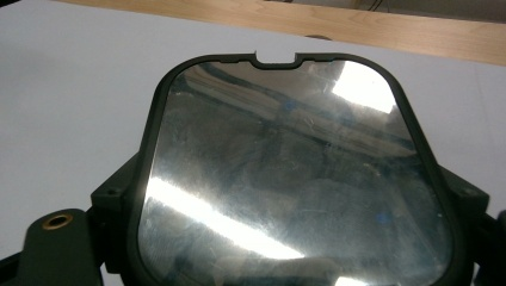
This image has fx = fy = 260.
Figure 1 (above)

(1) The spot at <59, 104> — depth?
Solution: 10.4 inches
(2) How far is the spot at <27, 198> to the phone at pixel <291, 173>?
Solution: 9.0 inches
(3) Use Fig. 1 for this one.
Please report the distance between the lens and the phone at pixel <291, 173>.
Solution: 3.4 inches
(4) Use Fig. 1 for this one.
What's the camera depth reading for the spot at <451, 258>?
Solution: 2.6 inches
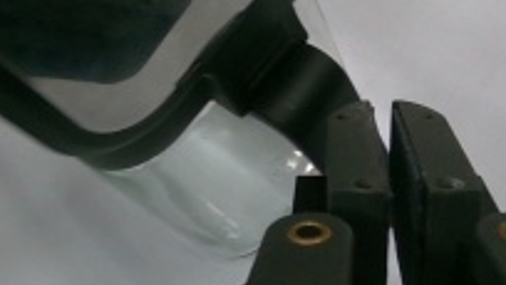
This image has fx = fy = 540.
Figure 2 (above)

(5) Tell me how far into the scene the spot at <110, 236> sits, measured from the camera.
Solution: 8.1 inches
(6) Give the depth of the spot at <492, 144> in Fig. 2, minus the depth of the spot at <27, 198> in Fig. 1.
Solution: -1.7 inches
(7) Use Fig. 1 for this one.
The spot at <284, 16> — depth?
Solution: 13.2 inches
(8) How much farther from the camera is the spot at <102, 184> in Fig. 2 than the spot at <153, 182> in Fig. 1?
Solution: 5.5 inches
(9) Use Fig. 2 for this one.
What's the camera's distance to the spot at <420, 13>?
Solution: 7.8 inches
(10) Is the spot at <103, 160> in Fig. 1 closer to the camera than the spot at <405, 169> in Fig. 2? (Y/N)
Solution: N
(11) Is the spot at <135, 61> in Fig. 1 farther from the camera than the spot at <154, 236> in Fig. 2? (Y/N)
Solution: Y
